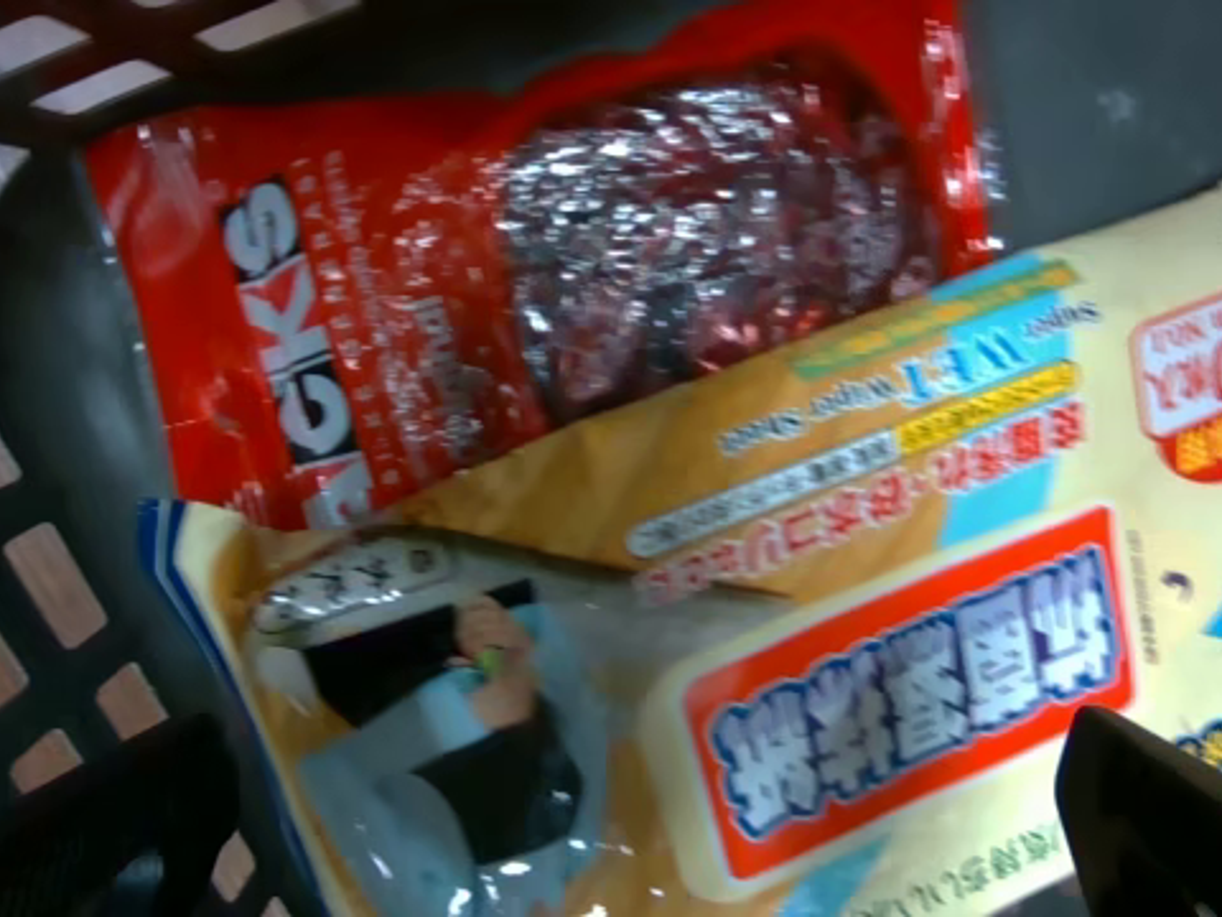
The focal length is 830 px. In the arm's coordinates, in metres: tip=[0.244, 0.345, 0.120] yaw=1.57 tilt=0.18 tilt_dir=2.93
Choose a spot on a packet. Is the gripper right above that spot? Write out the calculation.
Packet: at (706, 663)
Where the gripper would land: (635, 627)
Gap right in the picture ~ 0.011 m
Gap up in the picture ~ -0.007 m
Picture right, in the arm's axes = (cos(yaw), sin(yaw)) = (cos(1.57), sin(1.57)) = (0.001, 1.000)
Picture up, in the arm's axes = (-sin(yaw), cos(yaw)) = (-1.000, 0.001)
Move = gap right * picture right + gap up * picture up = 0.011 * (0.001, 1.000) + (-0.007) * (-1.000, 0.001) = (0.007, 0.011) m
Goal = tip + move = (0.244, 0.345) + (0.007, 0.011) = (0.251, 0.356) m
Length of the move = sqrt(0.007**2 + 0.011**2) = 0.013 m
Lined up (within 0.02 m)? 0.013 < 0.02, so yes
